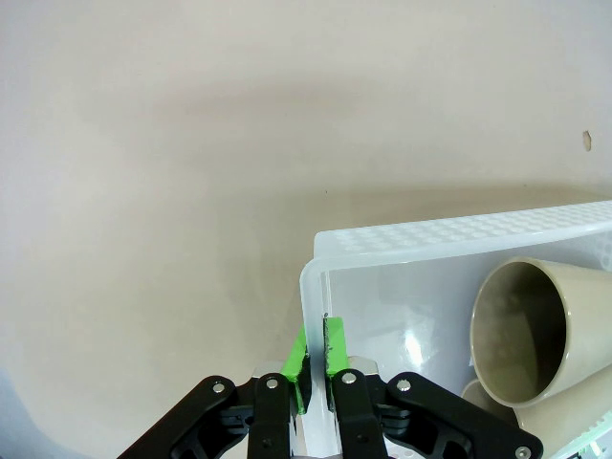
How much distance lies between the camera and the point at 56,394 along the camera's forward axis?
0.280 m

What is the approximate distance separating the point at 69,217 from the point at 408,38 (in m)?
0.265

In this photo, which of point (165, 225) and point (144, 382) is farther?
point (144, 382)

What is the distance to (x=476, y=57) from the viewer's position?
0.589 ft

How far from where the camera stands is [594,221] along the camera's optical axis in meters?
0.137

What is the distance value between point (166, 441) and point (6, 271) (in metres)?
0.296

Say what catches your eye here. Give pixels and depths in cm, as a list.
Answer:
- brown cup (521,330): 19.8 cm

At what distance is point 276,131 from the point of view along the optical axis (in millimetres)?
199

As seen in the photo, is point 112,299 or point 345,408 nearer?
point 345,408

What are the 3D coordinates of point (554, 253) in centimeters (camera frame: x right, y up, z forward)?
(16.9, -1.3, 19.3)

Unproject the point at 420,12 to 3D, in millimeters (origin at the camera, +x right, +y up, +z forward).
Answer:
(70, 135, 173)

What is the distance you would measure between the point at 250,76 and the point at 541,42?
19.9 cm

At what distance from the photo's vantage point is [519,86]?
0.182 metres

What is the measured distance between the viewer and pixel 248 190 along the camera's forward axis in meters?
0.210

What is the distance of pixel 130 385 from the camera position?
0.865 ft

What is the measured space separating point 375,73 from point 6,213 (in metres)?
0.314

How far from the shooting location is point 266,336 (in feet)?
0.786
